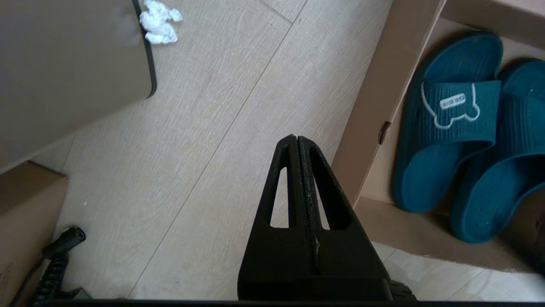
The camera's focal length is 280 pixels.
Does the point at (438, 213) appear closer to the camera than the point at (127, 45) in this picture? nope
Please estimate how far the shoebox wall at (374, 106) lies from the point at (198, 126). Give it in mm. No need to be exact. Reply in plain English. Between the shoebox wall at (374, 106) and the point at (198, 126), the distance is 273 mm.
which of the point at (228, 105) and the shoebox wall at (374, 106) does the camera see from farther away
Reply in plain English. Of the two, the point at (228, 105) and the shoebox wall at (374, 106), the farther is the point at (228, 105).
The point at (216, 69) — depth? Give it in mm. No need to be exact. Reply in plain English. Measured from the camera, the point at (216, 69) is 421 mm away.
